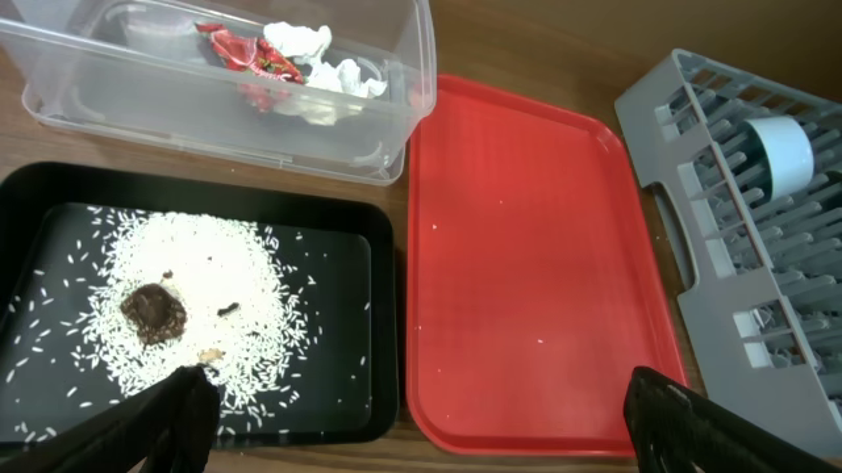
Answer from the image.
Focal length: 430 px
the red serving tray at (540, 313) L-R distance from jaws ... 12 cm to the right
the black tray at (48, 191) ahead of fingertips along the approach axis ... 21 cm
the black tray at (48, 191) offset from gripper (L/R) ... 27 cm to the left
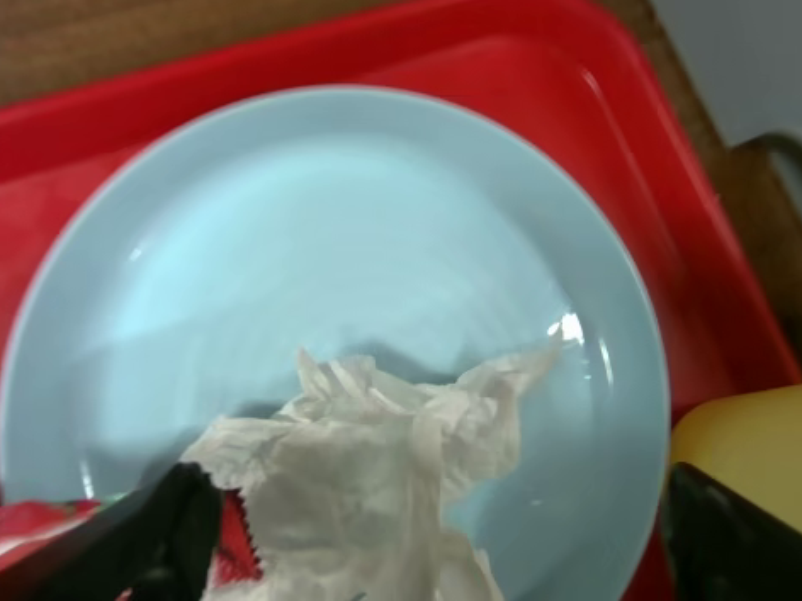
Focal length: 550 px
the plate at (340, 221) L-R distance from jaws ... 3 cm to the left
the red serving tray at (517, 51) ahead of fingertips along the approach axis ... 15 cm
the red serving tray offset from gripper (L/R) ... 3 cm to the right
